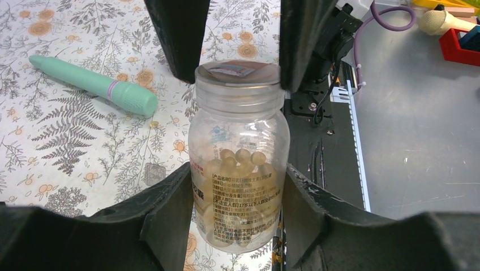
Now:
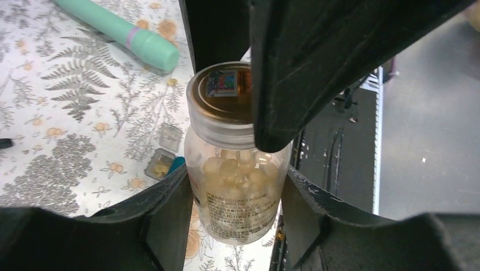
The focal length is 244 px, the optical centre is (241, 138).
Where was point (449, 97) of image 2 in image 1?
[417, 97]
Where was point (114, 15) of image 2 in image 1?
[95, 73]
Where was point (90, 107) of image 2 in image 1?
[78, 159]
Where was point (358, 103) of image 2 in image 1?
[332, 116]
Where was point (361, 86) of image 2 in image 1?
[333, 100]
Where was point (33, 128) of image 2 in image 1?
[25, 188]
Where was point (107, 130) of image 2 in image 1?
[96, 178]
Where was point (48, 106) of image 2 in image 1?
[39, 165]
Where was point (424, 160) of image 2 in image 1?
[406, 159]
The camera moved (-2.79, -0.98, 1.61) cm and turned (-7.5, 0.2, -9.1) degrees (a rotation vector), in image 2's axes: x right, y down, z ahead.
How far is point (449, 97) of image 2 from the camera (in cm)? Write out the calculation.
Match in image 1: (417, 97)
Lens distortion: small
With the camera's turn undone = (417, 97) rotated by (7.5, -0.2, 9.1) degrees = (427, 93)
Disparity in x = 427 - 449 = -22 px
Pixels from centre = 427 - 241 = 186 px
Depth = (focal length × move right - pixels from centre × move ahead) / disparity = (244 × (-2.79) - 186 × 1.61) / (-22) = (-680.76 - 299.46) / (-22) = -980.22 / (-22) = 44.6 cm
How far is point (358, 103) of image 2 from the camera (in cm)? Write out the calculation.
Match in image 1: (332, 116)
Lens distortion: small
With the camera's turn undone = (332, 116) rotated by (7.5, -0.2, 9.1) degrees = (337, 98)
Disparity in x = 337 - 358 = -21 px
Pixels from centre = 337 - 241 = 96 px
Depth = (focal length × move right - pixels from centre × move ahead) / disparity = (244 × (-2.79) - 96 × 1.61) / (-21) = (-680.76 - 154.56) / (-21) = -835.32 / (-21) = 39.8 cm
